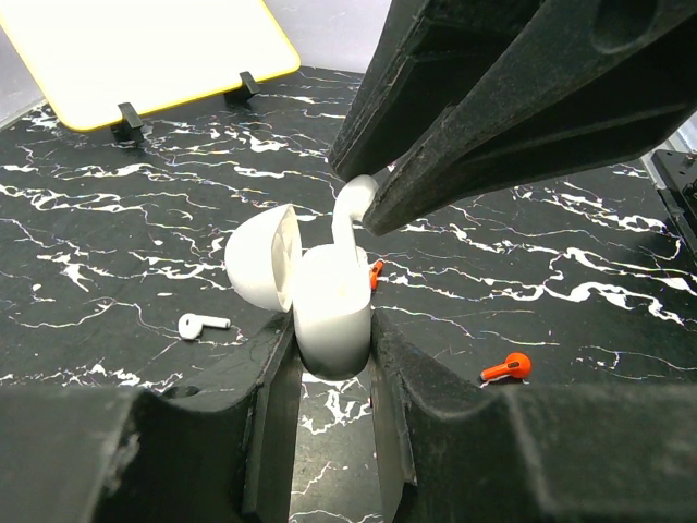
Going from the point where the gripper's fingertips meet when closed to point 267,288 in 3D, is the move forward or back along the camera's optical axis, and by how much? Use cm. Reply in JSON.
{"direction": "back", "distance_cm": 4.3}

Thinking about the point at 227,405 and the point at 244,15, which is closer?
the point at 227,405

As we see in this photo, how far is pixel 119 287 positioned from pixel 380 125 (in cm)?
27.2

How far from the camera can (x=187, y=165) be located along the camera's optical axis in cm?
43.3

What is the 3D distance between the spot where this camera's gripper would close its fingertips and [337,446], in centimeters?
12.1

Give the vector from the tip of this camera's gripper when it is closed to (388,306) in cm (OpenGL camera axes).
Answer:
(3.6, -1.2, -16.2)

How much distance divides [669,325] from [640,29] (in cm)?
32.7

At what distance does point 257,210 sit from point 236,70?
0.237 meters

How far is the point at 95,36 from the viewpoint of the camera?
0.455 meters

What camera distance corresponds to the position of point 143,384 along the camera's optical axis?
25.9cm

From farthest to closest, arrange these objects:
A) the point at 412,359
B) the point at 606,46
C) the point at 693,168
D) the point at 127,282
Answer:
the point at 693,168
the point at 127,282
the point at 412,359
the point at 606,46

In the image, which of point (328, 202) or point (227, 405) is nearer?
point (227, 405)

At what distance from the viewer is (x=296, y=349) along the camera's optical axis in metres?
0.132

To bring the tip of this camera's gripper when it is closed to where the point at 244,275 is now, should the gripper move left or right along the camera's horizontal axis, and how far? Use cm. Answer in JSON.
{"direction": "left", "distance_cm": 2.2}

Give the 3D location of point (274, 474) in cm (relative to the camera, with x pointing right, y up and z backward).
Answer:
(-1.5, -4.8, -9.7)

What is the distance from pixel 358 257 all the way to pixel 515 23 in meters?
0.071

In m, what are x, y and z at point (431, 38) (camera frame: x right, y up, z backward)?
(0.020, 0.049, -0.093)

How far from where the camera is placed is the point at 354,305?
0.105m

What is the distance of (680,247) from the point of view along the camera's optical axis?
0.372 m

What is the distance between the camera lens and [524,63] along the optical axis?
0.075m

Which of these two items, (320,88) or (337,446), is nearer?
(337,446)

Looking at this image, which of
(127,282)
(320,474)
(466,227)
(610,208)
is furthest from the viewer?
(610,208)

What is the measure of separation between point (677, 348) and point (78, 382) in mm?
399

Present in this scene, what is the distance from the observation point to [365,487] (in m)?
0.223

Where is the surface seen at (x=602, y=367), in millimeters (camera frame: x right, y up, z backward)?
(174, -69, -281)

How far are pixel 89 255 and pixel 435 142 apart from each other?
326 mm

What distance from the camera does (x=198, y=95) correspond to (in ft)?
1.598
